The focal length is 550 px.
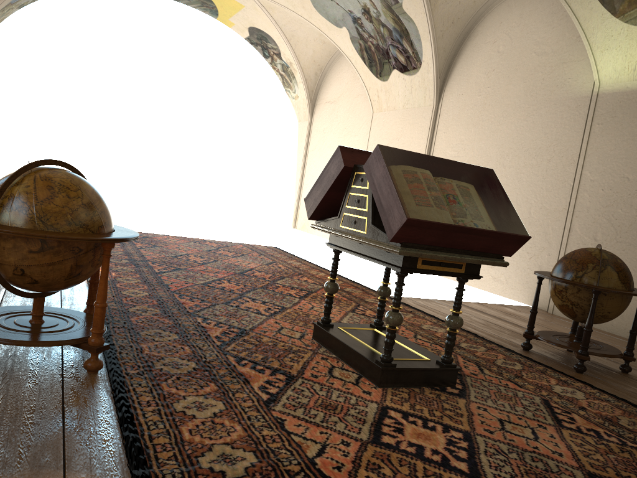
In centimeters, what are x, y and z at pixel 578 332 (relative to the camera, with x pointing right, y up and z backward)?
(312, -99, -662)

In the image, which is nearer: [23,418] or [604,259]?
[23,418]

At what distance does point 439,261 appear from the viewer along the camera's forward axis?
452 centimetres

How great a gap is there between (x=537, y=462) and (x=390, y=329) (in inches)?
57.2

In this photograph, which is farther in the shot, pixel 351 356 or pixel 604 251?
pixel 604 251

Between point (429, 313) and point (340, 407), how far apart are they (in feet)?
14.4

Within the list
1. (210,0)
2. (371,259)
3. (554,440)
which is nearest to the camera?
(554,440)

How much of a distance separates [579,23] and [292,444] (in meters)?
9.52

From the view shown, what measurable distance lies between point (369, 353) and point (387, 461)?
1620 millimetres

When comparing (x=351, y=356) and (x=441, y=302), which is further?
(x=441, y=302)

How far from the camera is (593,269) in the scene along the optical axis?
6204mm

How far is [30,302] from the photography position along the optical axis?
5.42 metres

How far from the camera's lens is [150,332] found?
4996 millimetres

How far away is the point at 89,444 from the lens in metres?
2.93

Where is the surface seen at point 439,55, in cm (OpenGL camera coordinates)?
(296, 475, -1349)

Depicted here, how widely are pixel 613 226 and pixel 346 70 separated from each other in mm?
11920

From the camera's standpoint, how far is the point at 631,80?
9239 millimetres

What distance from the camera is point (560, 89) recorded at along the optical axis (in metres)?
10.7

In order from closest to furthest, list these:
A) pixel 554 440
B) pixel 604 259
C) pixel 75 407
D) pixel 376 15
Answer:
pixel 75 407 → pixel 554 440 → pixel 604 259 → pixel 376 15

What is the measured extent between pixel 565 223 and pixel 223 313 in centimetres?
708

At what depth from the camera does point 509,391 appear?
16.3 feet

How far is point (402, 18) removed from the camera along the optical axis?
13.5 meters

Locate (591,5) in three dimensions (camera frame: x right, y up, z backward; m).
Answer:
(4.64, 4.16, -9.38)
